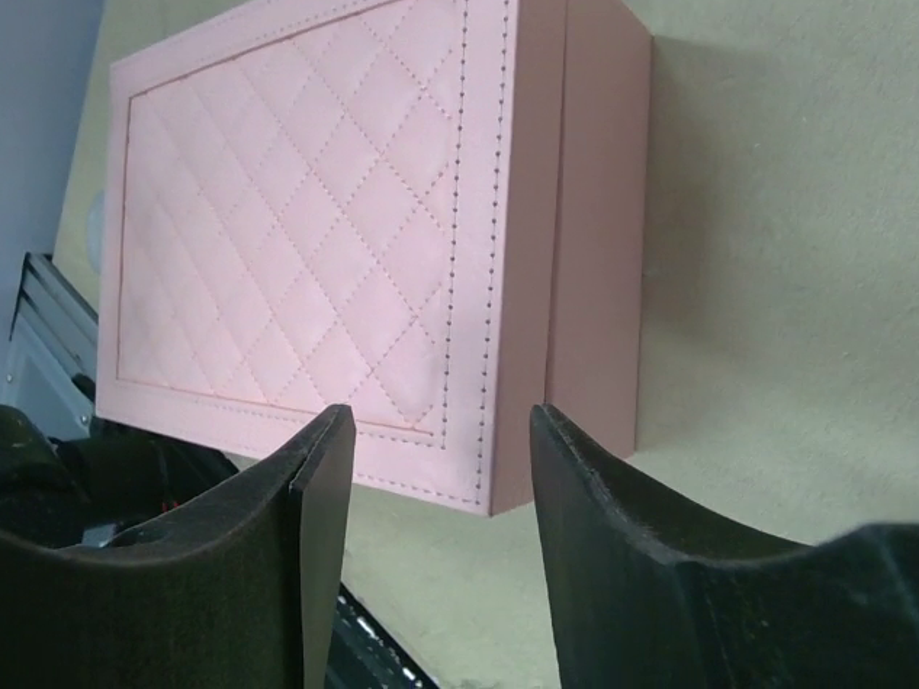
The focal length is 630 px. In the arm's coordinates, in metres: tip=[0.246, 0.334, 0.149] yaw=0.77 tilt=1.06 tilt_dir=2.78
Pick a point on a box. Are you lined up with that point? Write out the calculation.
Box: at (378, 160)
Where the gripper would land if it went straight down: (508, 407)
Error right in the image ≈ -0.045 m
Error up in the image ≈ 0.076 m
Image right, in the arm's axes = (cos(yaw), sin(yaw)) = (cos(0.77), sin(0.77)) = (0.718, 0.696)
Image up, in the arm's axes = (-sin(yaw), cos(yaw)) = (-0.696, 0.718)
Move = error right × image right + error up × image up = -0.045 × (0.718, 0.696) + 0.076 × (-0.696, 0.718) = (-0.085, 0.023) m
Goal = tip + move = (0.246, 0.334) + (-0.085, 0.023) = (0.161, 0.357) m
Length of the move = √((-0.085)² + 0.023²) = 0.088 m
Lined up (within 0.02 m)? 0.088 ≥ 0.02, so no
